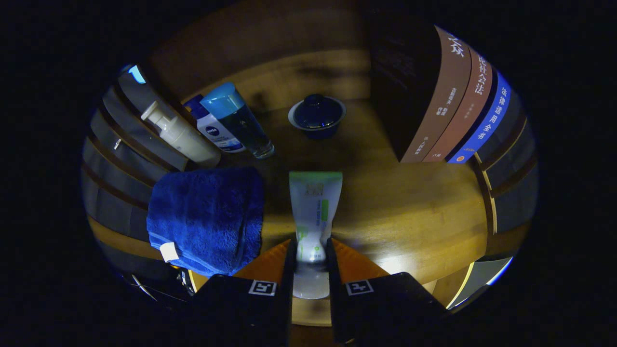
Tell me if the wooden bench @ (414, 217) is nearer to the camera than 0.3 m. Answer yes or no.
Yes.
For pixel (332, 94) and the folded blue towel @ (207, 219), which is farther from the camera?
Given pixel (332, 94) and the folded blue towel @ (207, 219), the farther one from the lens is pixel (332, 94).
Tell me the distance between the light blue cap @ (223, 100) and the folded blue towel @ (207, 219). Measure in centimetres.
The light blue cap @ (223, 100) and the folded blue towel @ (207, 219) sit about 13.7 cm from each other.
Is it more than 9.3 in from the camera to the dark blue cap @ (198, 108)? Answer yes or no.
No.
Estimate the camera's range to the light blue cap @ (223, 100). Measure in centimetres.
The light blue cap @ (223, 100) is at a depth of 11.4 cm.
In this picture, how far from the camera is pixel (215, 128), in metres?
The estimated depth of pixel (215, 128) from the camera is 0.181 m.
